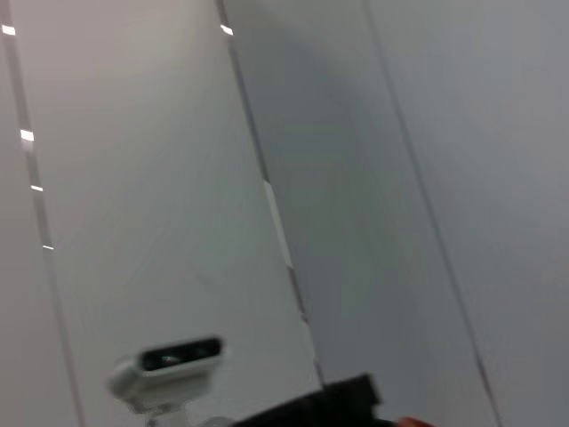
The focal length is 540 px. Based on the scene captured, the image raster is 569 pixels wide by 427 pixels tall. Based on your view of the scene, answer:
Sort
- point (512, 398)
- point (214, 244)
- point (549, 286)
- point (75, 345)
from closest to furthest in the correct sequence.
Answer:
point (549, 286), point (512, 398), point (75, 345), point (214, 244)

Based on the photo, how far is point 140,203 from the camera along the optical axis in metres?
0.974

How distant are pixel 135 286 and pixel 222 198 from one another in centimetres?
23.1

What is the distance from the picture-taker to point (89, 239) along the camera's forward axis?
92.4cm

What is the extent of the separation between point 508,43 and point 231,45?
683 mm

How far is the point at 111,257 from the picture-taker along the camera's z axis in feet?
3.053

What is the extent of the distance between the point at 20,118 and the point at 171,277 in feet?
1.235

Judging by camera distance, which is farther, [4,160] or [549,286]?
[4,160]

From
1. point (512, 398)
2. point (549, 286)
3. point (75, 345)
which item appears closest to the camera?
point (549, 286)

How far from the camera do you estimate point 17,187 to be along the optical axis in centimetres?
90.3

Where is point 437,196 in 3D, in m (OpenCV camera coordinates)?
(0.185, -0.023, 0.678)

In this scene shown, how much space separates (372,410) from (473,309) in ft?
1.281

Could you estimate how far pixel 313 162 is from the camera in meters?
0.922

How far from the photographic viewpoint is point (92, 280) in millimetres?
909

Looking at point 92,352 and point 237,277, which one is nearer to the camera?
point 92,352

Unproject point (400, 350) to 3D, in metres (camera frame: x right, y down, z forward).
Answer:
(0.163, 0.201, 0.803)

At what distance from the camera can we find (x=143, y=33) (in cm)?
106.5

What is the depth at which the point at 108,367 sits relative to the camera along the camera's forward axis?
0.881 meters

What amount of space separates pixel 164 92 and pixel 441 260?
2.092 ft

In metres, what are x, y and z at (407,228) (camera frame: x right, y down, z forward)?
(0.161, 0.018, 0.739)

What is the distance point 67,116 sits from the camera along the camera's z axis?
38.07 inches

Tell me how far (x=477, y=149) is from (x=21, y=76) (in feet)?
2.572
